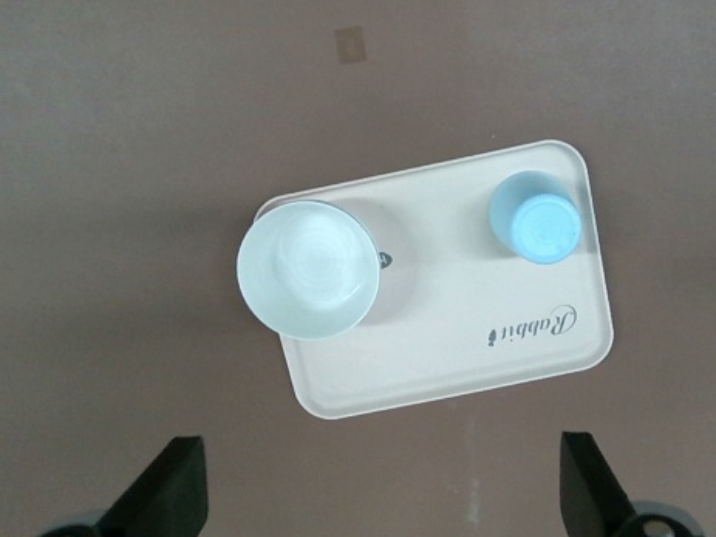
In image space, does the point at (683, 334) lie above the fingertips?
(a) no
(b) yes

b

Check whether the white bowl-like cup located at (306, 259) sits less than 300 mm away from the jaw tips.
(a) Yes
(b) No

b

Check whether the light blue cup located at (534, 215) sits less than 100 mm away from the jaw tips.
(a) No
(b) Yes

a

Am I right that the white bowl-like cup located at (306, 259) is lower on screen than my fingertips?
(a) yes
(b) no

b

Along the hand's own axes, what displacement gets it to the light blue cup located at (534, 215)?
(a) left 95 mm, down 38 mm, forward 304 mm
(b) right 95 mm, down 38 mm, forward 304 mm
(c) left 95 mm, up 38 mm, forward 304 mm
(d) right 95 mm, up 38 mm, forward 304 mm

d

